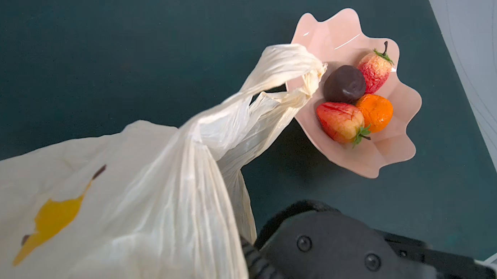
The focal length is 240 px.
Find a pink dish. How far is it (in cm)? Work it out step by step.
Position in the image: (333, 38)
Endpoints: (353, 9), (362, 175)
Apparent size = sqrt((362 - 353)^2 + (175 - 9)^2) = 166 px
Actual size: about 24.4 cm
Depth = focal length * actual size / apparent size = 240 * 24.4 / 166 = 35.3 cm
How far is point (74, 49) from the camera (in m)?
0.288
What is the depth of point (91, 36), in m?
0.298
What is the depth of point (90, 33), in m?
0.298
